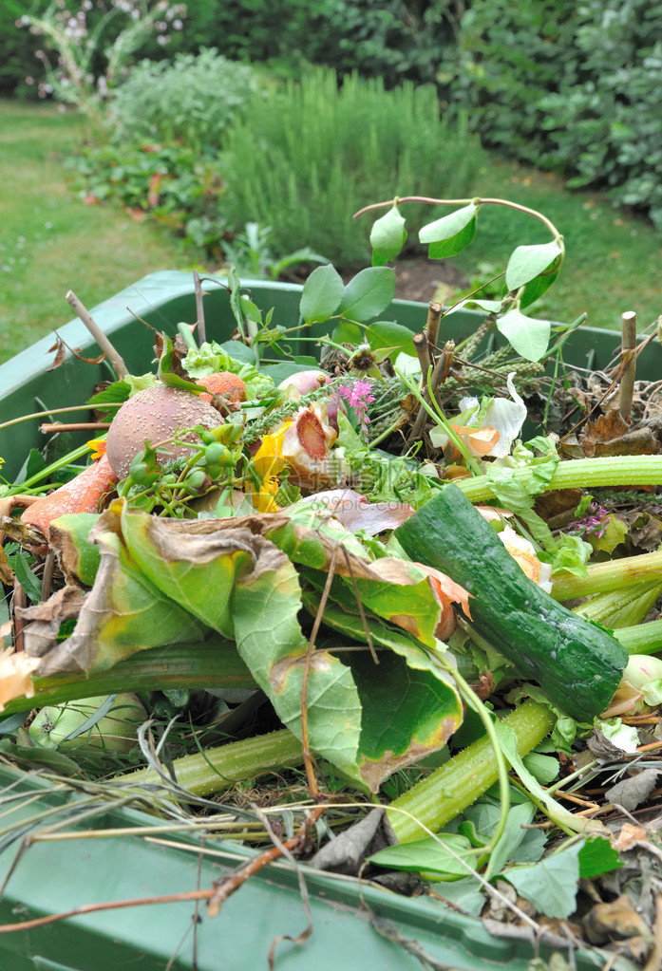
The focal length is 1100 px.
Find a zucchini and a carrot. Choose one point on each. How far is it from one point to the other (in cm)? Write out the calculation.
Zucchini: pixel (515, 606), depth ≈ 61.0 cm
Carrot: pixel (73, 495), depth ≈ 67.9 cm
Gap in the image plane ≈ 26.9 cm
Depth gap = 67.9 - 61.0 = 6.9 cm
Total distance = √(gap in the image plane² + depth gap²) = √(26.9² + 6.9²) = 27.8 cm
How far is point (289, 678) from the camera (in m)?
0.540
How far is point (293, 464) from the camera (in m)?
0.668
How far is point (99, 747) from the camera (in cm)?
62.1
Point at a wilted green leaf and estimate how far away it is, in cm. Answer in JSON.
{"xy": [395, 693], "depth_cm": 58.3}
